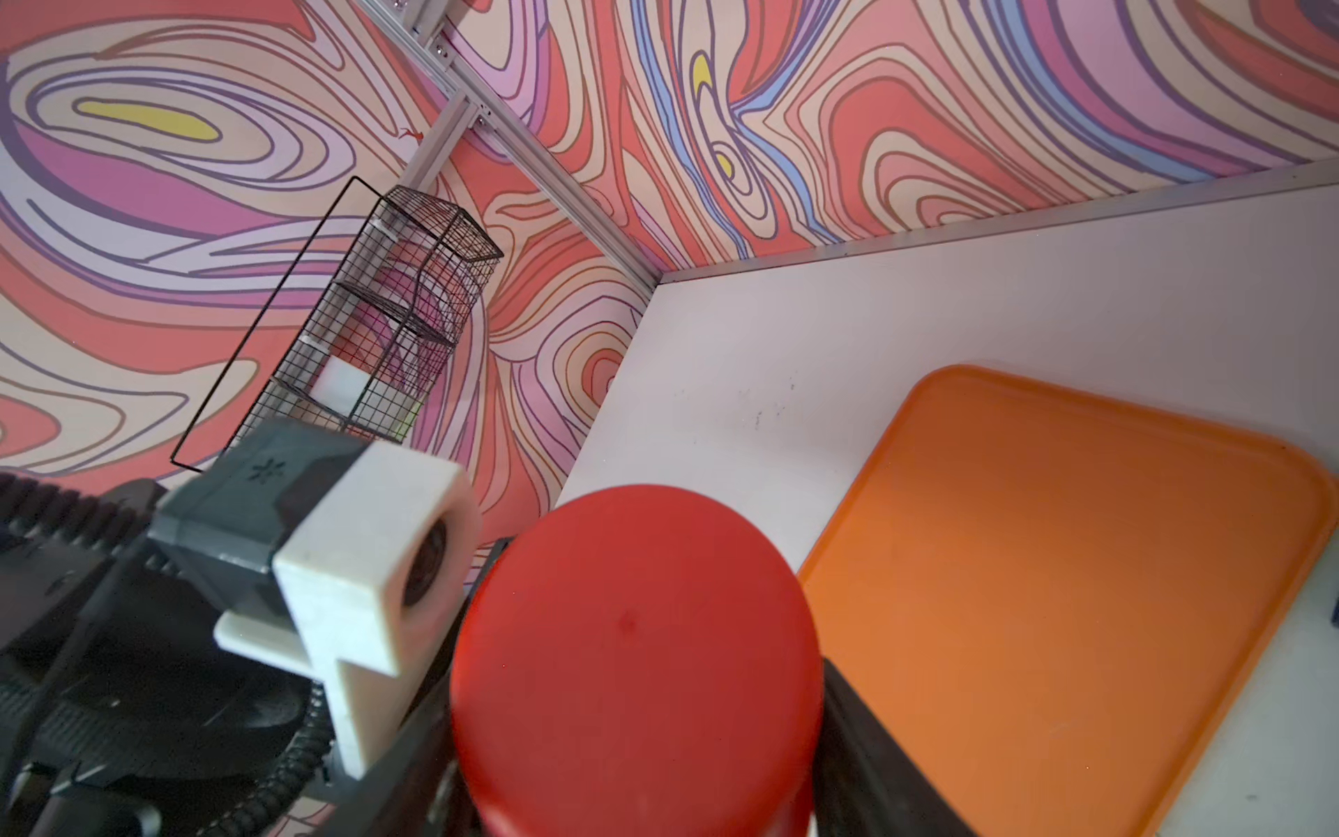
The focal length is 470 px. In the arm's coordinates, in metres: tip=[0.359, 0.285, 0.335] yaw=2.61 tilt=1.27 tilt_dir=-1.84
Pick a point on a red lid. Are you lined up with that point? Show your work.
Red lid: at (637, 651)
Spot straight below the gripper: (649, 685)
Gap right in the image ≈ 0.016 m, after correcting for the viewing angle (in raw pixels, the point is left of the landing spot)
Gap up in the image ≈ -0.002 m
Image right, in the arm's axes = (cos(yaw), sin(yaw)) = (cos(2.61), sin(2.61)) = (-0.862, 0.507)
Image up, in the arm's axes = (-sin(yaw), cos(yaw)) = (-0.507, -0.862)
Move = gap right * image right + gap up * image up = 0.016 * (-0.862, 0.507) + (-0.002) * (-0.507, -0.862) = (-0.013, 0.010) m
Goal = tip + move = (0.359, 0.285) + (-0.013, 0.010) = (0.346, 0.295) m
Distance to move = sqrt((-0.013)^2 + 0.010^2) = 0.016 m
Lined up (within 0.02 m)? 0.016 < 0.02, so yes
